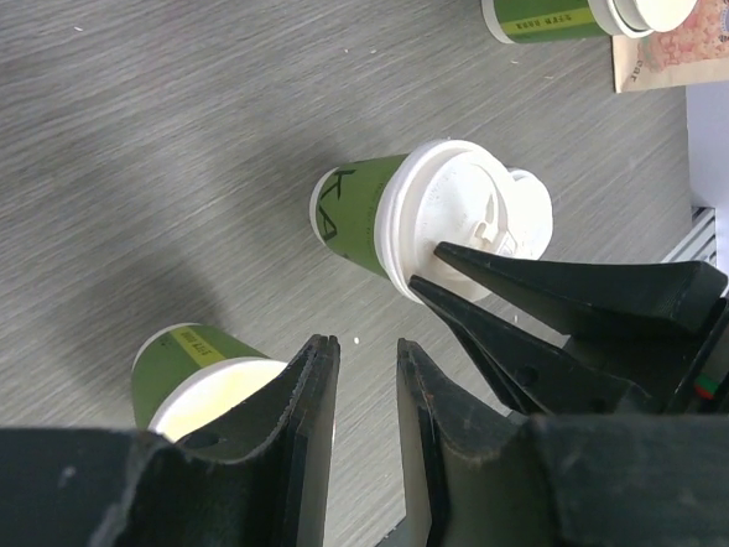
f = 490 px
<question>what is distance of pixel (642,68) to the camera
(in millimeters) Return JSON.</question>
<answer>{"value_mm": 463}</answer>
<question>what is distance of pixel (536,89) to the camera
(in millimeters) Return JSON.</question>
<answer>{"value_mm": 428}</answer>
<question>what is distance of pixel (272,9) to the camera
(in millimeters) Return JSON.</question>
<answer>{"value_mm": 290}</answer>
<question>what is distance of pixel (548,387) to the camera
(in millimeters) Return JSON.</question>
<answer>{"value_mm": 164}</answer>
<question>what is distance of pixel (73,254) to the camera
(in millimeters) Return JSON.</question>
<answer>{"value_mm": 257}</answer>
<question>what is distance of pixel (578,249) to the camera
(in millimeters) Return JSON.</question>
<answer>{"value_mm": 512}</answer>
